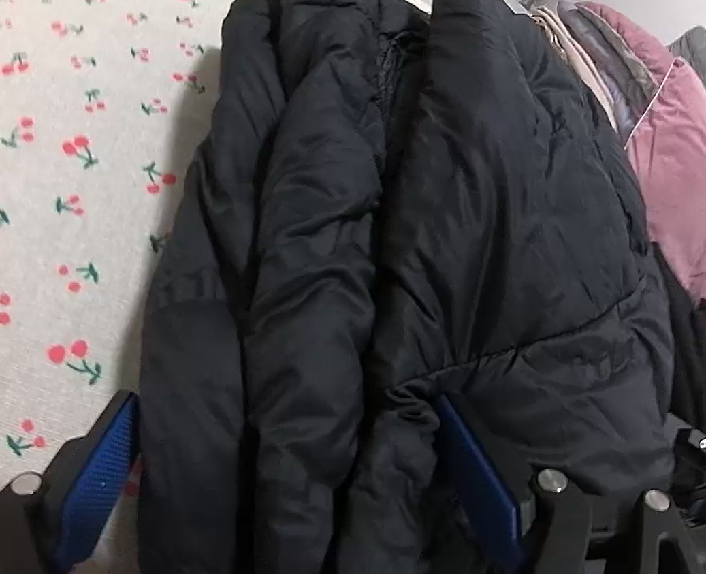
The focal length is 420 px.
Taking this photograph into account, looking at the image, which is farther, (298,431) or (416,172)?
(416,172)

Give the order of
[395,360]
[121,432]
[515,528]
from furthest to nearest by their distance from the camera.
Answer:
[395,360]
[121,432]
[515,528]

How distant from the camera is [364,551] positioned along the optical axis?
90 millimetres

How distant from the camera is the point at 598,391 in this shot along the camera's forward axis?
0.433 feet

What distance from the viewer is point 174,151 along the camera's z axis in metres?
0.166

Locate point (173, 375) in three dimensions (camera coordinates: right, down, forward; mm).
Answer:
(-46, 23, 100)

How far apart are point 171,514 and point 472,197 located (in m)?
0.128

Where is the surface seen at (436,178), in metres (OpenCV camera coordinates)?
(0.027, -0.035, 0.130)

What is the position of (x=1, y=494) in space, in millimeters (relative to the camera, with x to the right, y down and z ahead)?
(-66, 41, 52)

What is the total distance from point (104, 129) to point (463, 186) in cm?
14.6

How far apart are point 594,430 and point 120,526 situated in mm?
162

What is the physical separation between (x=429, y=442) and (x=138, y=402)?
81 millimetres

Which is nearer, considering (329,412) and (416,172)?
(329,412)

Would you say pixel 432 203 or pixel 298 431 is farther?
pixel 432 203

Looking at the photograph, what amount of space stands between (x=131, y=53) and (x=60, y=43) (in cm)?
3.9

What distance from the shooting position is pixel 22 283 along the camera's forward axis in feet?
0.359

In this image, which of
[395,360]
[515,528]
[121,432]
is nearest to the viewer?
[515,528]

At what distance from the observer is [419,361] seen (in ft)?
0.380

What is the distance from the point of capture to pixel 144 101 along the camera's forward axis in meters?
0.165

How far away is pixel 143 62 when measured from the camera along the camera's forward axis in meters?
0.172

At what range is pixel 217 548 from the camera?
0.293 feet

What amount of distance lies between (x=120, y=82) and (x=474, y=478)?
210 mm

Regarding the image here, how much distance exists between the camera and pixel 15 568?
0.038 meters
